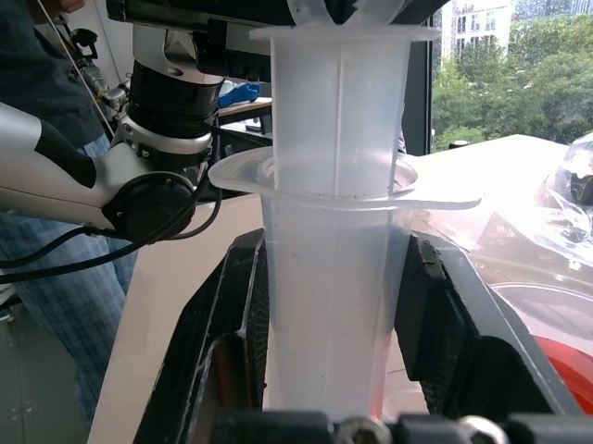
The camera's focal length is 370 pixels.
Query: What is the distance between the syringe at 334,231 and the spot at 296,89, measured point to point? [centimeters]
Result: 2.9 centimeters.
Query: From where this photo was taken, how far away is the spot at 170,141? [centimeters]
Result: 25.5 centimeters.
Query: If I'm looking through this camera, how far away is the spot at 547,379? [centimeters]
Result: 5.5 centimeters.
